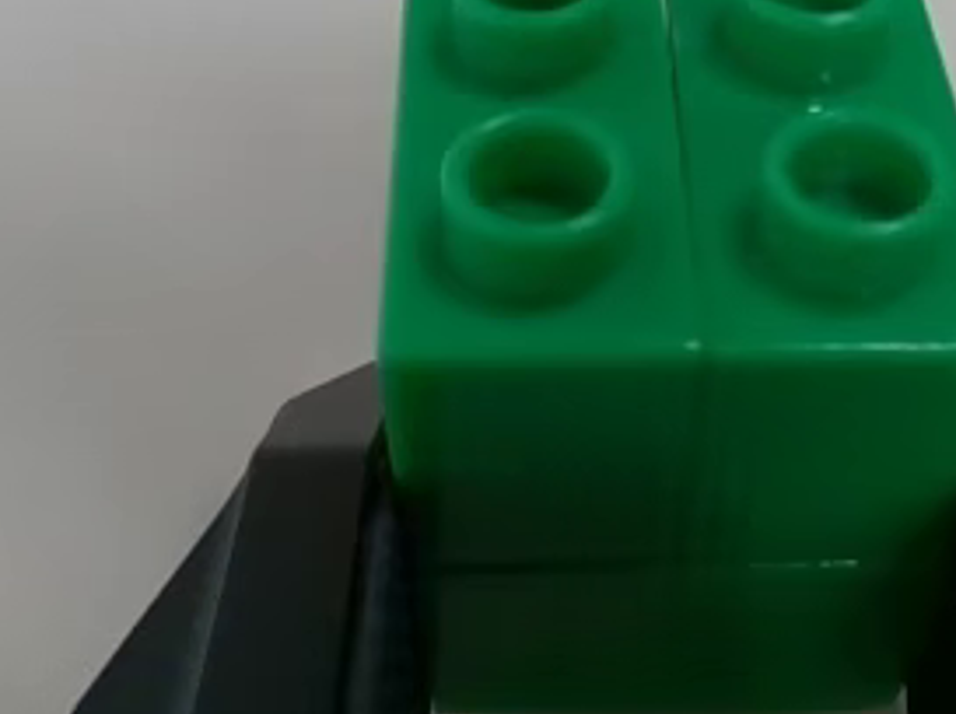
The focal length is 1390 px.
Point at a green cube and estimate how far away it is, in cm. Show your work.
Position in the image: (537, 334)
Edge pixels: (386, 248), (688, 248)
Apparent span = 688 - 386 = 302 px
True span ≈ 1.6 cm
Distance from the camera = focal length × true span / apparent span = 1390 × 1.6 / 302 = 7.4 cm
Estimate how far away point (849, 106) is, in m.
0.08
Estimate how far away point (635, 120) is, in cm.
8.2
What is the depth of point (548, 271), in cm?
7.1
